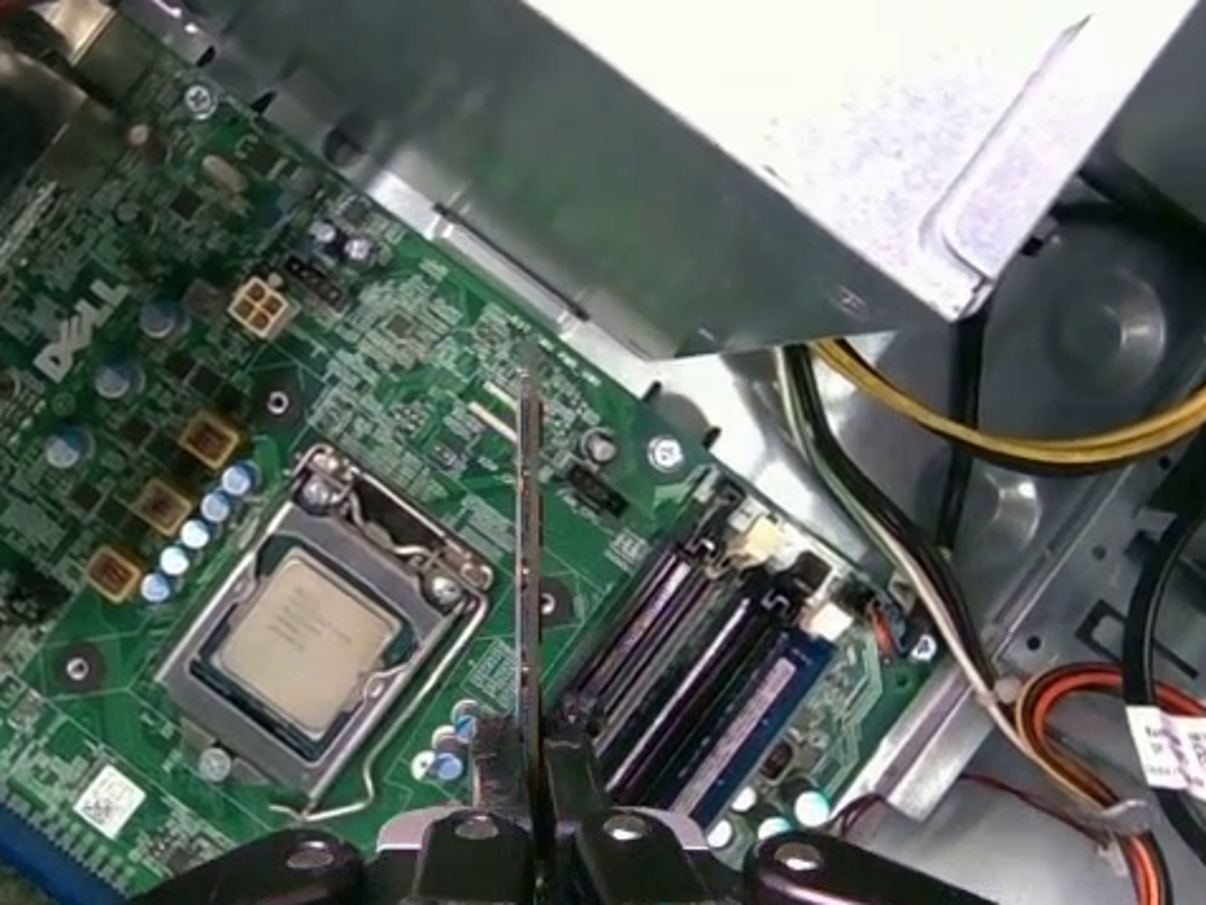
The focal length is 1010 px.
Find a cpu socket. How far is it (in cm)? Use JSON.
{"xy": [352, 595], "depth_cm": 22.2}
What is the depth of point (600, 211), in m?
0.138
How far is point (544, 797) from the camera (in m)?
0.129
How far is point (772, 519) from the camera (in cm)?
22.4
